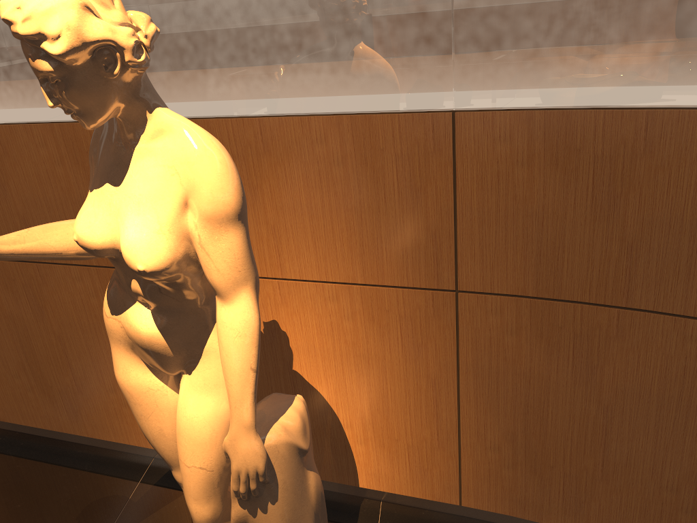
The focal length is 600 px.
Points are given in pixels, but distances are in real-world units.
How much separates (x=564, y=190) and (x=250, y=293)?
838 mm

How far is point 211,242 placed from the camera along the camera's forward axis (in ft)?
3.74

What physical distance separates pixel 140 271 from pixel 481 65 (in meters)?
0.93

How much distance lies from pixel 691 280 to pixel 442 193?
2.12 ft

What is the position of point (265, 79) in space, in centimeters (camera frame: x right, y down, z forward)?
(-23, -50, 167)

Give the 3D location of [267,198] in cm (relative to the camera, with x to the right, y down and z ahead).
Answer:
(-25, -19, 182)

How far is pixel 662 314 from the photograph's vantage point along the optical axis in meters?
1.54

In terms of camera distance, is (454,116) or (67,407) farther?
(67,407)

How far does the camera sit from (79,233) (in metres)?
1.19

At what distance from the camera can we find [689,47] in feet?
4.23

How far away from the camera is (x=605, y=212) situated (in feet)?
4.92

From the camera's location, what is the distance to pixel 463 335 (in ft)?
5.90

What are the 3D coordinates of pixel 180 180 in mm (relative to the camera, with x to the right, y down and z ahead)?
(-309, -148, 1110)

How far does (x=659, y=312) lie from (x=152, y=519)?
1906mm

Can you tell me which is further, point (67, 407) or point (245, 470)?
point (67, 407)

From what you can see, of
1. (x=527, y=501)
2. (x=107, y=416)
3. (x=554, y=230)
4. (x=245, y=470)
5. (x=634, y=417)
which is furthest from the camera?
(x=107, y=416)

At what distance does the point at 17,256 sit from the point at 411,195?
3.18ft

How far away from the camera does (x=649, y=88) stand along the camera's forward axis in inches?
53.3

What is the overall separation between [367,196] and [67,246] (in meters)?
0.79

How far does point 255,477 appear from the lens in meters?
1.23

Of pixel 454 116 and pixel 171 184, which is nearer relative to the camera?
pixel 171 184

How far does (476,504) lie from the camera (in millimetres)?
2052

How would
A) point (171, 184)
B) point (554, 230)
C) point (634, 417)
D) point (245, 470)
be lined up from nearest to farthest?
1. point (171, 184)
2. point (245, 470)
3. point (554, 230)
4. point (634, 417)
